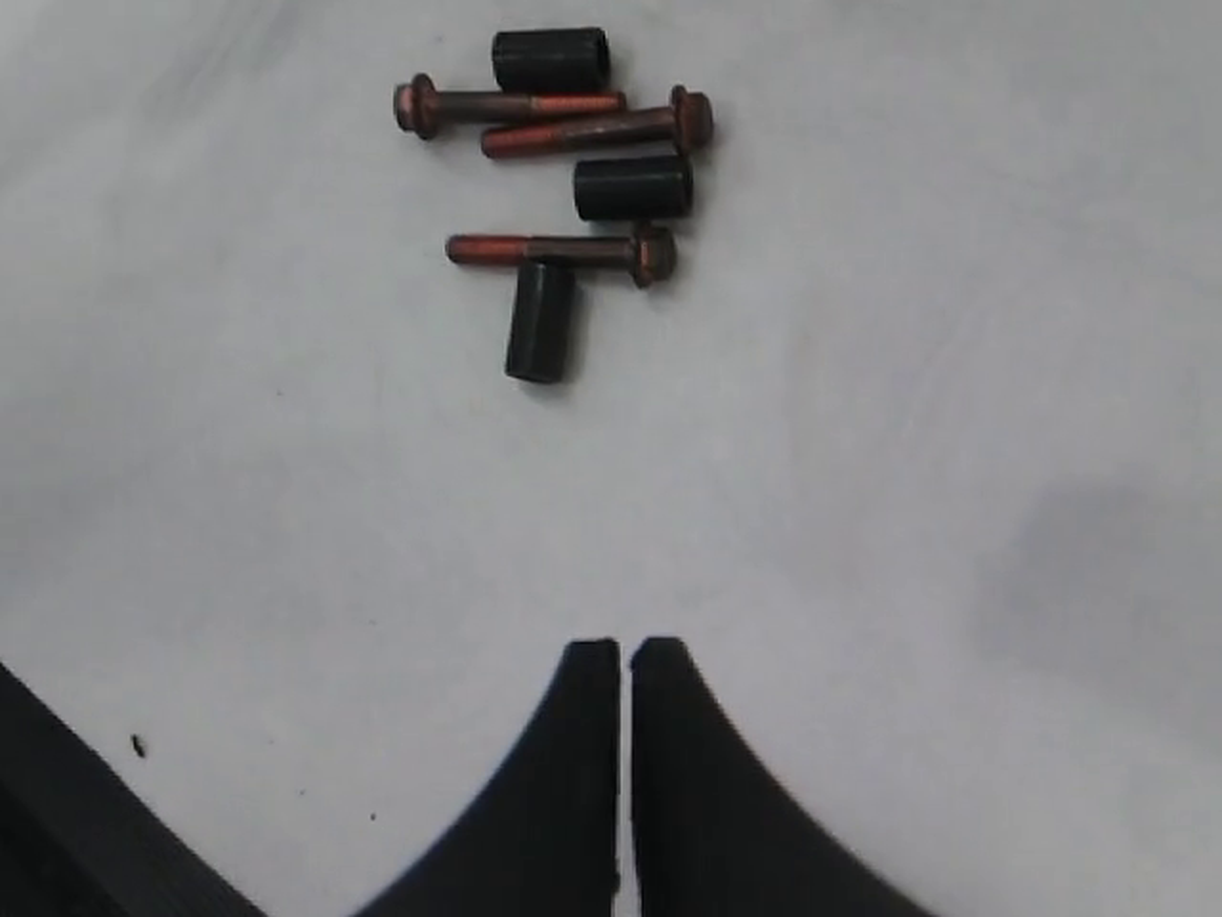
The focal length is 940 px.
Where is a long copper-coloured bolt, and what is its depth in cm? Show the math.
Location: (422, 109)
Opposite edges: (394, 106), (625, 106)
Apparent size = 625 − 394 = 231 px
Actual size ≈ 7.2 cm
Depth = focal length × actual size / apparent size = 940 × 7.2 / 231 = 29.3 cm
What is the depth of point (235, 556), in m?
0.309
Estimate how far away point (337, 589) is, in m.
0.299
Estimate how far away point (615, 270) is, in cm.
28.0
